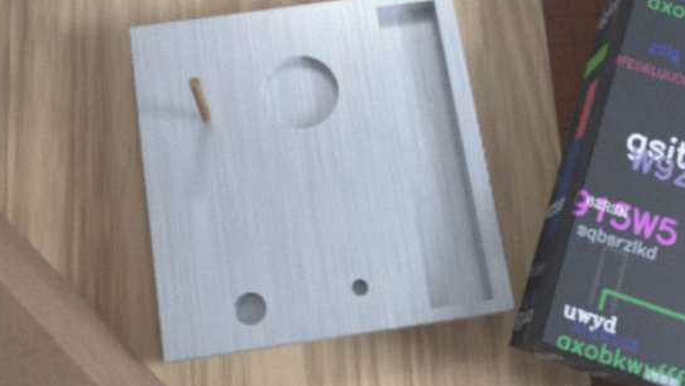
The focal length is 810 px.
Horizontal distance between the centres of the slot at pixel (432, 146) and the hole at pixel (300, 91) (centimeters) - 6cm
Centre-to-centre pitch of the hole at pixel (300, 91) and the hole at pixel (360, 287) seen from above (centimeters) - 9cm
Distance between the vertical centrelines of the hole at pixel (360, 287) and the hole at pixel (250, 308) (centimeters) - 5cm
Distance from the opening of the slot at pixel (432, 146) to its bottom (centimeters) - 1cm
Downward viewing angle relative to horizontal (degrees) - 77°
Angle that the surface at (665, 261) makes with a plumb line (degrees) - 90°
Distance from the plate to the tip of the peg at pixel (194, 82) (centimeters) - 5cm
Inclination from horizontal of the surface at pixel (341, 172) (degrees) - 0°
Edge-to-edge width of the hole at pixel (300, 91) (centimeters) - 3cm
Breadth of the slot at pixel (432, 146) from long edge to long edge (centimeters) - 3cm
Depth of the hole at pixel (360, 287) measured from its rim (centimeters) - 1cm
